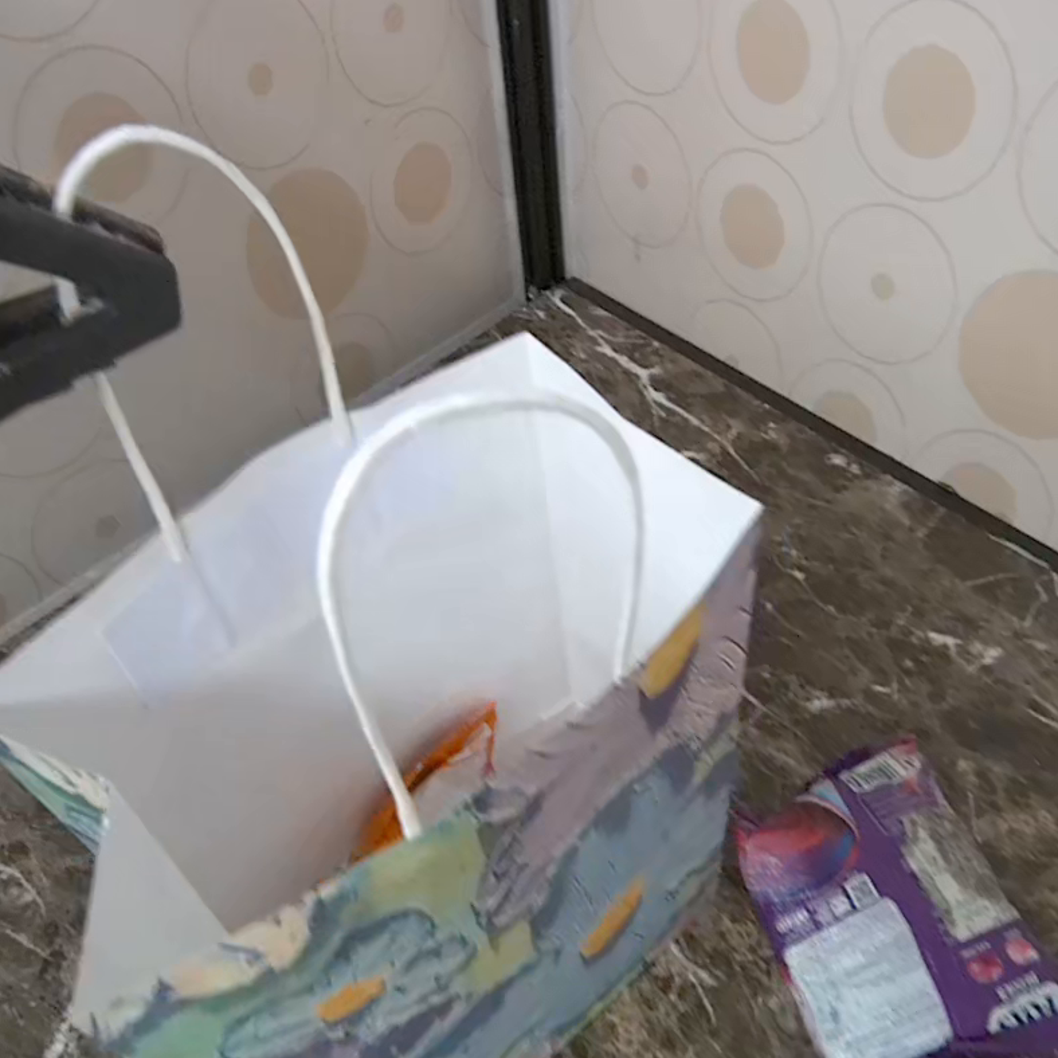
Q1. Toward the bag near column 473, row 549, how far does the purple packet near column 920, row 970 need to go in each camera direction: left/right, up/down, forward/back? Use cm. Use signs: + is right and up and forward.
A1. -19.8, 17.5, -5.1

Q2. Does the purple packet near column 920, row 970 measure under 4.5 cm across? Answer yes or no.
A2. no

